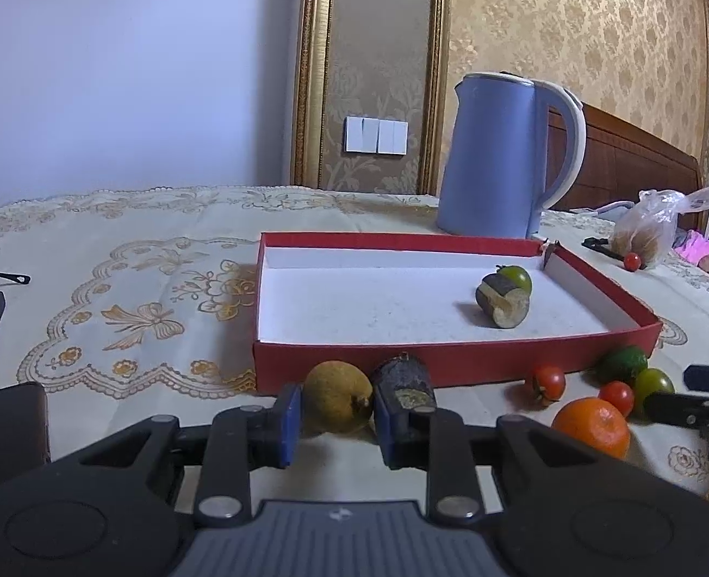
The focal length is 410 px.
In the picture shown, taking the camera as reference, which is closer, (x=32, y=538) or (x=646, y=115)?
(x=32, y=538)

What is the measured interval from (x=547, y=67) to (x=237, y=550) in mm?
1533

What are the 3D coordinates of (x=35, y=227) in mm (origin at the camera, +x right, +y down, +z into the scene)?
(-458, -89, 445)

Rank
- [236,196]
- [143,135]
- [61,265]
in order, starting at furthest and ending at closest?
[143,135] > [236,196] > [61,265]

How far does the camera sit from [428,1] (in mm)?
882

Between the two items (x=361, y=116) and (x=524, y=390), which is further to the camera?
(x=361, y=116)

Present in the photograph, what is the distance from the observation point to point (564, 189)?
0.467 metres

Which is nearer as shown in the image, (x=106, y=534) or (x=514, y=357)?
(x=106, y=534)

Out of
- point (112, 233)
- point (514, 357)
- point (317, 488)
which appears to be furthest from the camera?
point (112, 233)

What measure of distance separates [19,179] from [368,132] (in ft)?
3.010

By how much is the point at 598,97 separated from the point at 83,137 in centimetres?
176.7

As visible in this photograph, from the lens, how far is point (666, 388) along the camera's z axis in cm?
19.4

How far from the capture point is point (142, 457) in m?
0.070

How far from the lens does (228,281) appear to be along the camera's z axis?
1.119ft

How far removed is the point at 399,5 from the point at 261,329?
0.986 m

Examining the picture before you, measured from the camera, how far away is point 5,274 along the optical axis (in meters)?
0.286

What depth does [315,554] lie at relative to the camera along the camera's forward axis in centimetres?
5.0

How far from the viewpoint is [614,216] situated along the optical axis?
1.233 m

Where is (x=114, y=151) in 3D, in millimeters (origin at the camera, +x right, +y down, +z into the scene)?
(-585, -339, 830)

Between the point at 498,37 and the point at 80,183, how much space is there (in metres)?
1.274

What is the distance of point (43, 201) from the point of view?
584 mm

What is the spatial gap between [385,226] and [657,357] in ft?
1.222

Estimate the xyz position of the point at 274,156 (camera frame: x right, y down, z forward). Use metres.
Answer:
(-0.205, -0.341, 0.996)
